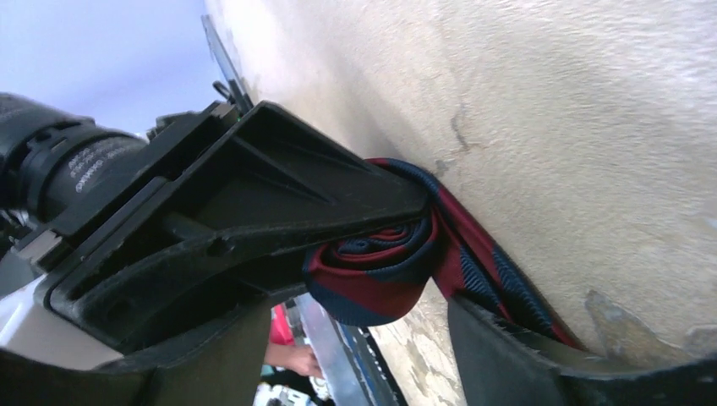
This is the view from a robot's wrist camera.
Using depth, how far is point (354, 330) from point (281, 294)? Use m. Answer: Around 0.240 m, point to point.
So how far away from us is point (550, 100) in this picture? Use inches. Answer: It's 3.4 in away.
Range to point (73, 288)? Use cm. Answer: Close to 9.9 cm.
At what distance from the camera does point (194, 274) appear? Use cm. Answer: 11.6 cm.
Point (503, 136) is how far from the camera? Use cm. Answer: Roughly 10.5 cm from the viewpoint.
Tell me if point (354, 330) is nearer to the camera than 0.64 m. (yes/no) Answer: Yes.
